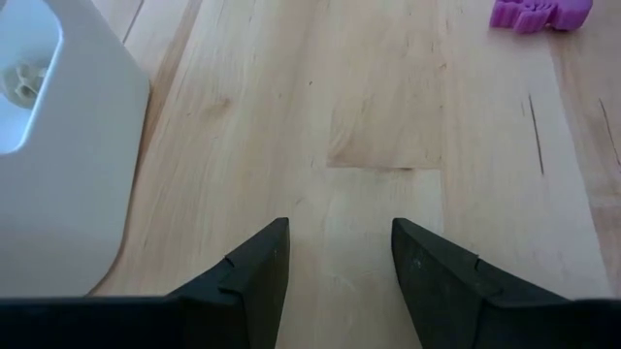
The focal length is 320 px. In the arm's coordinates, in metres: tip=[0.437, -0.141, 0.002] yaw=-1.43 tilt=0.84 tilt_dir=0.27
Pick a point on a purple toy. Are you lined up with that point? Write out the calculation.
Purple toy: at (522, 15)
Where the gripper would land if lowered vertically: (343, 235)
Error right in the picture ≈ 0.080 m
Error up in the picture ≈ 0.086 m
Picture right, in the arm's axes = (cos(yaw), sin(yaw)) = (cos(-1.43), sin(-1.43)) = (0.140, -0.990)
Picture up, in the arm's axes = (-sin(yaw), cos(yaw)) = (0.990, 0.140)
Move = error right × picture right + error up × picture up = 0.080 × (0.140, -0.990) + 0.086 × (0.990, 0.140) = (0.096, -0.067) m
Target = tip + move = (0.437, -0.141) + (0.096, -0.067) = (0.533, -0.208) m
Distance to move = √(0.096² + (-0.067)²) = 0.117 m
Lined up (within 0.02 m)? 0.117 ≥ 0.02, so no
